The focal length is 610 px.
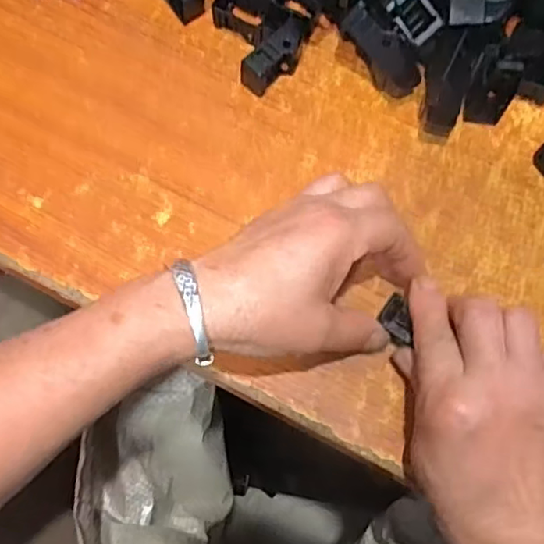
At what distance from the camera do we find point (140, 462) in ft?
1.529

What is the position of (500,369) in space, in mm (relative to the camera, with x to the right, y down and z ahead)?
(111, 49, 297)

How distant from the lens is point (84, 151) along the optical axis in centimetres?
40.0

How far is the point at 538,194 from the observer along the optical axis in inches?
15.77

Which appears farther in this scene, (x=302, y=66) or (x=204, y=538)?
(x=204, y=538)

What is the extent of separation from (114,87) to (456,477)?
319 mm

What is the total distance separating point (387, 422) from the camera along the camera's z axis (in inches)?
13.52

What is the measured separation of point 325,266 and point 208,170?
12.9cm

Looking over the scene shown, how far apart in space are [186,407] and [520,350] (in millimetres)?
260

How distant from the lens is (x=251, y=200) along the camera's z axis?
1.282ft

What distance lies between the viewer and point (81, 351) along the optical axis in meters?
0.275

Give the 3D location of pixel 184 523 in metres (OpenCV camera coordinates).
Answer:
(-0.074, 0.213, 0.490)

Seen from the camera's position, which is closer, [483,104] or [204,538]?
[483,104]

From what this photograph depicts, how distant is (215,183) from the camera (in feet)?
1.291

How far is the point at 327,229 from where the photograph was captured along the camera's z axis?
0.304m

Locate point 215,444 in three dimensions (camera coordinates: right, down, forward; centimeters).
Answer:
(-5.0, 15.3, 51.9)

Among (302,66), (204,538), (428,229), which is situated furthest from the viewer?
(204,538)

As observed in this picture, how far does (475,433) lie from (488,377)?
0.095ft

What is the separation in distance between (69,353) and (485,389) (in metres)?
0.196

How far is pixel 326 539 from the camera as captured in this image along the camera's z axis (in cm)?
75.3

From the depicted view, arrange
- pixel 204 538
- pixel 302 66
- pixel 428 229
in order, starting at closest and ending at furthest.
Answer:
pixel 428 229
pixel 302 66
pixel 204 538

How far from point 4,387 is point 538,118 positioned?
361 millimetres
